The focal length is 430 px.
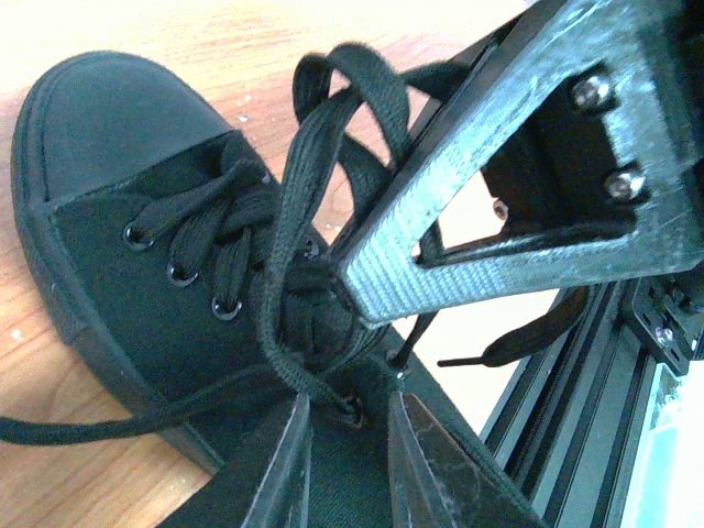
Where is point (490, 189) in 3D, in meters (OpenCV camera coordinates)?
(0.042, -0.023, 0.127)

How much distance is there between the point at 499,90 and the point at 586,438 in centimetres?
24.4

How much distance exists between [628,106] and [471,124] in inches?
1.25

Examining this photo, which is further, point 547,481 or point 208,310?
point 547,481

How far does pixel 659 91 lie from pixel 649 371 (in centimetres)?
30.3

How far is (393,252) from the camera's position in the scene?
0.087m

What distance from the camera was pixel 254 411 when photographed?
0.425 ft

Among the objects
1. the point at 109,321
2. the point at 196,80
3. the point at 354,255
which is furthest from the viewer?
the point at 196,80

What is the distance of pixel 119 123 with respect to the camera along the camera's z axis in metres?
0.138

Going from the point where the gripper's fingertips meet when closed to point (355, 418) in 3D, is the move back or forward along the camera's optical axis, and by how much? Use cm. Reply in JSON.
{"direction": "forward", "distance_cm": 2.4}

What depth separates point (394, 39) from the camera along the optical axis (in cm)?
32.4

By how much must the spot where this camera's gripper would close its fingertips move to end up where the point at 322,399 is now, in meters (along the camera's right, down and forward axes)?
(-0.007, 0.000, 0.015)

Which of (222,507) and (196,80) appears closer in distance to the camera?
(222,507)

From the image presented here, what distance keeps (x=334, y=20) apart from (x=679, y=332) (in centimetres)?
35.3

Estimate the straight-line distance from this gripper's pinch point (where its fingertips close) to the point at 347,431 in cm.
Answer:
2.9

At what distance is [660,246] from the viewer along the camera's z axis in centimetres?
9.2

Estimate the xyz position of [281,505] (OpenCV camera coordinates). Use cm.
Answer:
(-1.0, 3.6, 6.4)

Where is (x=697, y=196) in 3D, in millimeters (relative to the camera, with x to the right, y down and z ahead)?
(74, -15, 90)

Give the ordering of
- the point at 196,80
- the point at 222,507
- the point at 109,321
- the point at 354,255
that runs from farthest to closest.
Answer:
the point at 196,80
the point at 109,321
the point at 354,255
the point at 222,507

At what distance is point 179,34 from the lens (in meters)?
0.218

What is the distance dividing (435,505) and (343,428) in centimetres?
7.0

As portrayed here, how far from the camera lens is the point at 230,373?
0.422 ft

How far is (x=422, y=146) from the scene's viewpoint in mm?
90

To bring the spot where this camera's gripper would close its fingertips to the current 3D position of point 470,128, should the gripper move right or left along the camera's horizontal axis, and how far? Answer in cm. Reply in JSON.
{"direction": "right", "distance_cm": 2.3}

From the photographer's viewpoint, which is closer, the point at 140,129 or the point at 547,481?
the point at 140,129

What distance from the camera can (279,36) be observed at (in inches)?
10.13

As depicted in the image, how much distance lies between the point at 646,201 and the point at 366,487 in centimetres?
9.9
